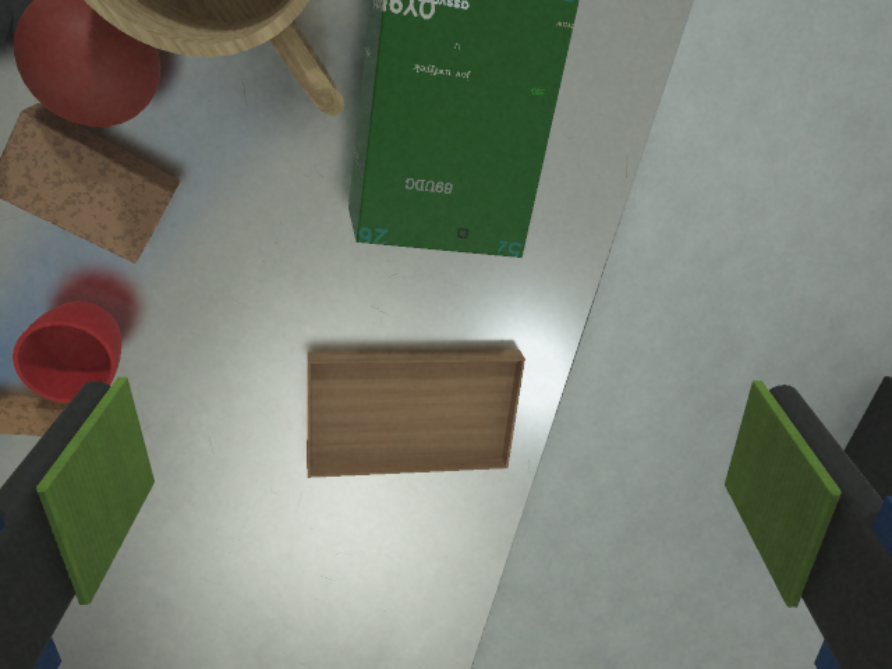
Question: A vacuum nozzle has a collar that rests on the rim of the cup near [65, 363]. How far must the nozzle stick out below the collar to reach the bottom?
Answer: 2.8 cm.

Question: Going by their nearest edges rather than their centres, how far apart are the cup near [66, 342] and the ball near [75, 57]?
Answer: 9.8 cm.

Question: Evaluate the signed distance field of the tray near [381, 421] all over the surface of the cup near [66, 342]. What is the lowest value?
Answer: 10.0 cm.

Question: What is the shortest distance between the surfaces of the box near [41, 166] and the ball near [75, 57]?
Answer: 0.9 cm.

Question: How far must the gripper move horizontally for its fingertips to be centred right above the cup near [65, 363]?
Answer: 18.2 cm.

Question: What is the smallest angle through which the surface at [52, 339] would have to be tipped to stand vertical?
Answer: 89 degrees.

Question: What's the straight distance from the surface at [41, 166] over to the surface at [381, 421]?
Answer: 23.5 cm.

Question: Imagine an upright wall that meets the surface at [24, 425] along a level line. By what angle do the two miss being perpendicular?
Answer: 0 degrees.

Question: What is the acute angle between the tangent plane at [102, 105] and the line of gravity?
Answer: 51 degrees.

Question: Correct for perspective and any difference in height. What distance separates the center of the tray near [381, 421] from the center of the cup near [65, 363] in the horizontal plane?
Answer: 19.7 cm.

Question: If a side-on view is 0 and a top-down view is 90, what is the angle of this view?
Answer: 61 degrees.

